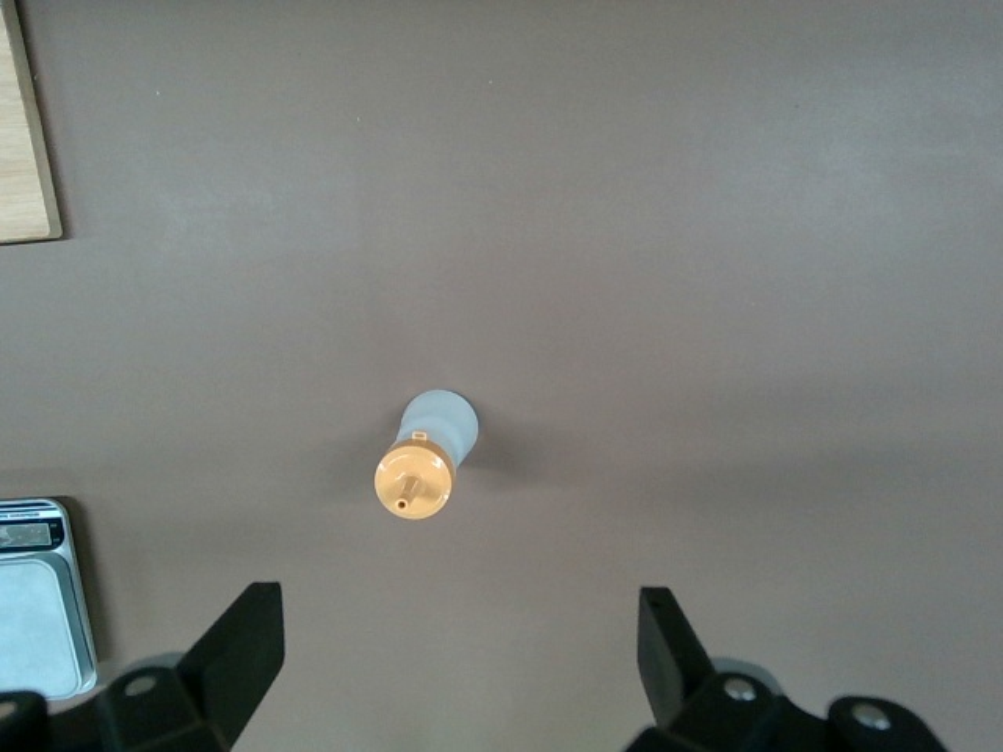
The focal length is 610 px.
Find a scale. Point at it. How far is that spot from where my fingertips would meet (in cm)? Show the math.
Where the fingertips would meet: at (465, 599), depth ≈ 16.4 cm
Scale: at (47, 643), depth ≈ 57.6 cm
Forward = object depth − fingertip depth = 57.6 − 16.4 = 41.2 cm
Right of the fingertips ≈ -42.8 cm
Down from the fingertips ≈ 19.4 cm
Straight-line distance = √(forward² + right² + down²) = √(41.2² + (-42.8)² + 19.4²) = 62.5 cm
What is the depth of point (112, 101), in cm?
52.8
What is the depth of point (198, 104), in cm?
52.7
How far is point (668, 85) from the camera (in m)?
0.52
